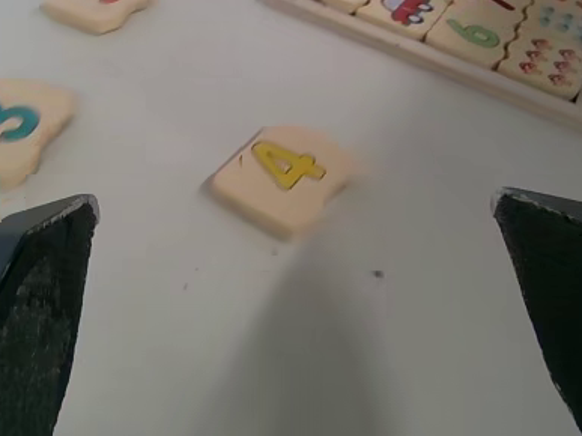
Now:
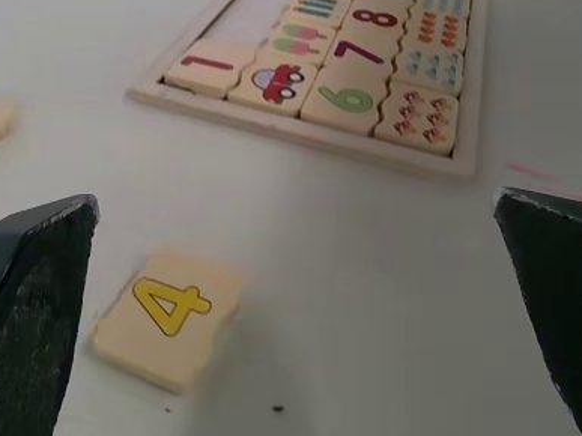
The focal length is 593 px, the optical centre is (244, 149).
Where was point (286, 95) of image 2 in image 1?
[414, 20]
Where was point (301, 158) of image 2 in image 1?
[422, 76]
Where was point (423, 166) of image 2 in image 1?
[544, 105]
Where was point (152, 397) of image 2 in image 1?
[262, 235]
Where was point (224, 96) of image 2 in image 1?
[353, 12]
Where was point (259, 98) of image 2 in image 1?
[387, 18]
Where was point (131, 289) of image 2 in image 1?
[251, 147]
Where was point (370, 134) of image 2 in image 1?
[494, 68]
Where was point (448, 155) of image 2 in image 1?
[572, 100]
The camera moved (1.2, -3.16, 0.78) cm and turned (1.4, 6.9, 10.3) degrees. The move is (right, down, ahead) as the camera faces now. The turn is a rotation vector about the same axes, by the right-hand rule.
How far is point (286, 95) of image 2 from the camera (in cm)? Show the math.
Same point in image 1: (414, 20)
Lens distortion: small
Without the rotation = (414, 20) rotated by (-1.4, -6.9, -10.3) degrees = (315, 17)
Disparity in y = 17 - 95 = -78 px
Pixels from centre = 17 - 149 = -132 px
Depth = (focal length * move down - pixels from centre * move ahead) / disparity = (593 * (-3.16) - (-132) * 0.78) / (-78) = (-1873.88 - (-102.96)) / (-78) = -1770.92 / (-78) = 22.7 cm
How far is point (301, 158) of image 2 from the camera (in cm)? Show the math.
Same point in image 1: (422, 76)
Lens distortion: small
Without the rotation = (422, 76) rotated by (-1.4, -6.9, -10.3) degrees = (332, 69)
Disparity in y = 69 - 158 = -89 px
Pixels from centre = 69 - 149 = -80 px
Depth = (focal length * move down - pixels from centre * move ahead) / disparity = (593 * (-3.16) - (-80) * 0.78) / (-89) = (-1873.88 - (-62.4)) / (-89) = -1811.48 / (-89) = 20.4 cm
